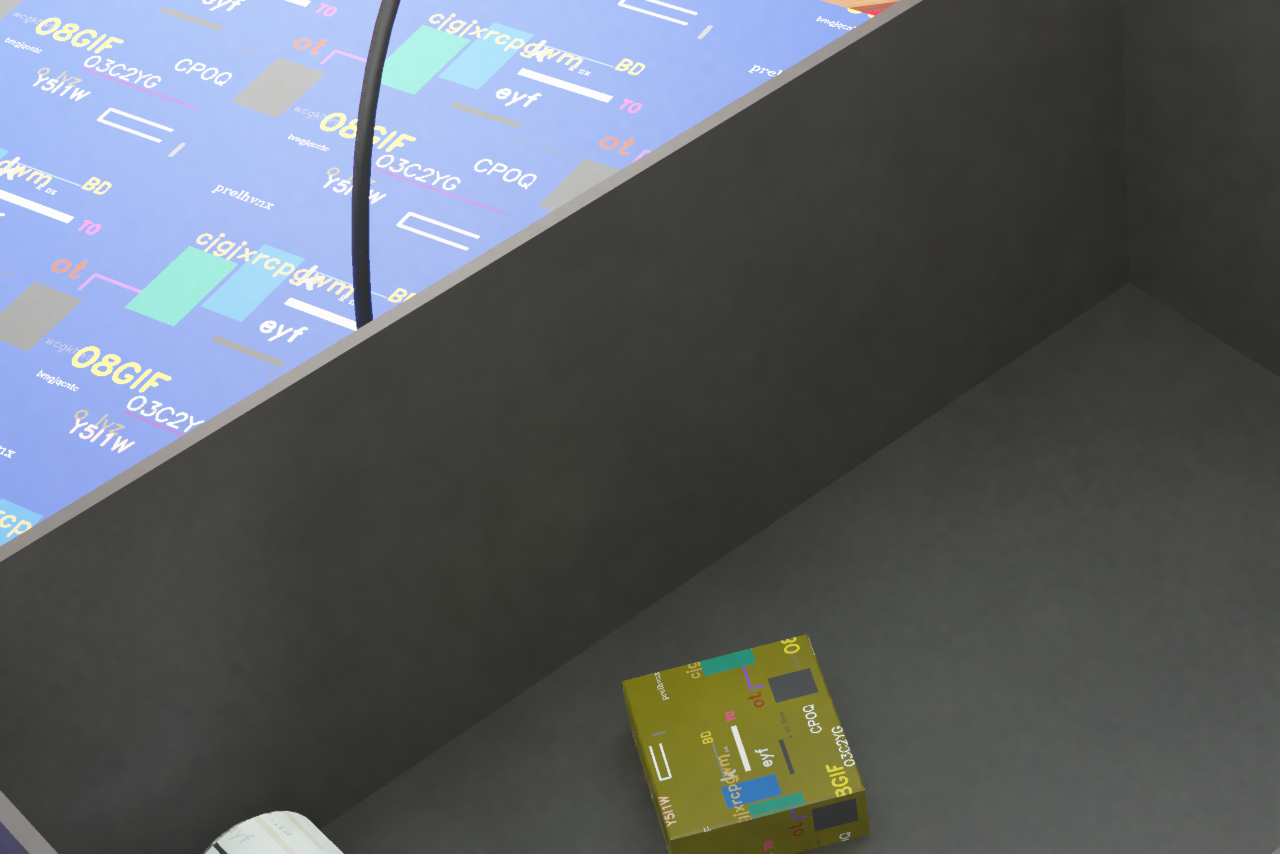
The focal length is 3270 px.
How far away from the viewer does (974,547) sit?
4.493 feet

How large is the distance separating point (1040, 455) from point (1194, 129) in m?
0.153

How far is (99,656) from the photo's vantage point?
117.5 cm

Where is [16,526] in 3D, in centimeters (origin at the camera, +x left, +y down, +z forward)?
(27.7, 4.4, 145.6)

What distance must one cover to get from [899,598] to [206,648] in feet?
0.999

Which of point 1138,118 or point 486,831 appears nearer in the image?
point 486,831

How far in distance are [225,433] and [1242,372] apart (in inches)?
19.23

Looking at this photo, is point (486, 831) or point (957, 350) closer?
point (486, 831)

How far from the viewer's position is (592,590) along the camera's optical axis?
133.8 centimetres

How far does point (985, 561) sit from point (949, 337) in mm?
106

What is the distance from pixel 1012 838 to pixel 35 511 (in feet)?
1.562

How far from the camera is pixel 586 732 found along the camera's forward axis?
132.2cm

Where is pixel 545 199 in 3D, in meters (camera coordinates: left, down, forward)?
(0.045, -0.109, 1.575)

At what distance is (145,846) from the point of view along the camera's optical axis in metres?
1.241

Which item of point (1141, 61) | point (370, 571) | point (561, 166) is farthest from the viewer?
point (561, 166)

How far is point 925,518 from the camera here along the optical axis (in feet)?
4.544

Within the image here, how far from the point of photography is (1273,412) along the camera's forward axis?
1.405 m

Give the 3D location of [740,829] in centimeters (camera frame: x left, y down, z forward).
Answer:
(-3.8, 15.3, 124.6)

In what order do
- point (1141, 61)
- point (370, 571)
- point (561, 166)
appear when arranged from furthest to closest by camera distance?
point (561, 166) > point (1141, 61) > point (370, 571)

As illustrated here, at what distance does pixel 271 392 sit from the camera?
1.167m

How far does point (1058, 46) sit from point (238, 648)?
16.75 inches

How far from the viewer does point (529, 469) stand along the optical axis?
4.184 feet
